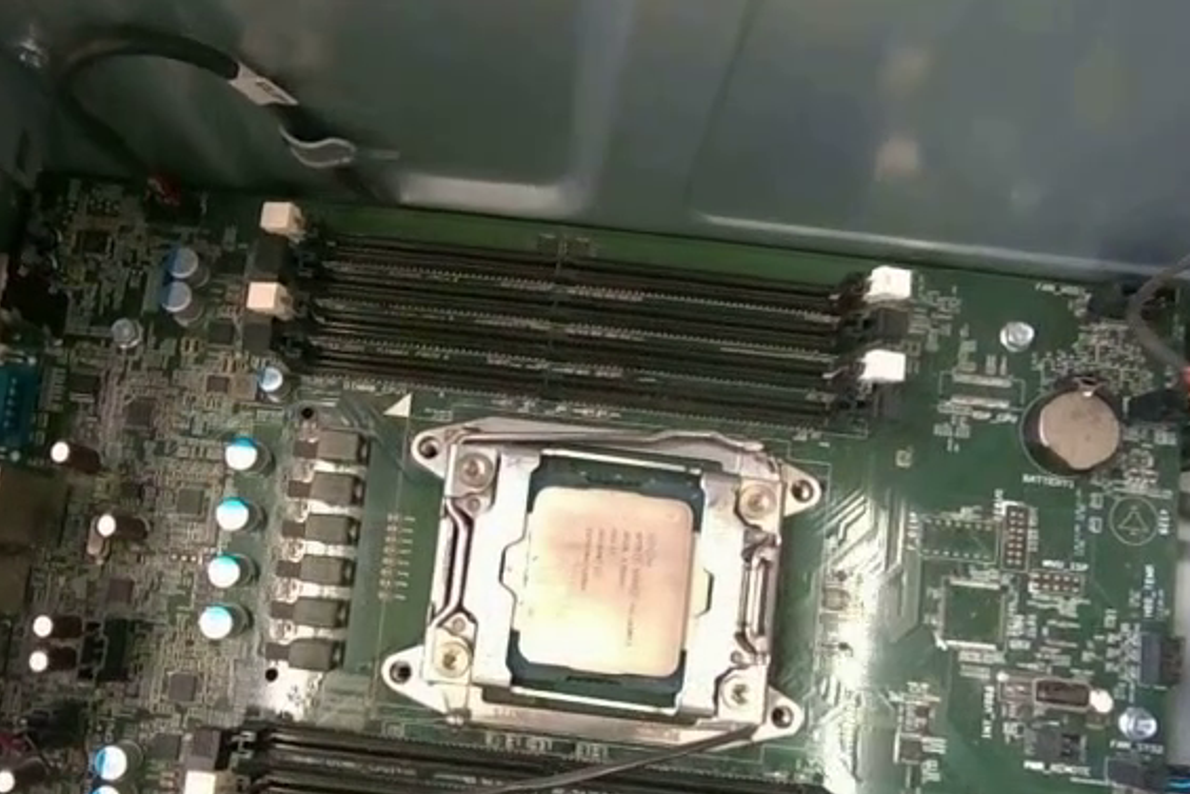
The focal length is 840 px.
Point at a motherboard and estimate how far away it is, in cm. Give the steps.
Pixel: (955, 611)
Opposite edges: (30, 593), (1172, 593)
Apparent span = 1172 - 30 = 1142 px
Actual span ≈ 29.0 cm
Distance = focal length × actual span / apparent span = 840 × 29.0 / 1142 = 21.3 cm
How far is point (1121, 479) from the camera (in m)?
0.212
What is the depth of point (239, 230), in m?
0.220
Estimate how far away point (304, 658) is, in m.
0.202
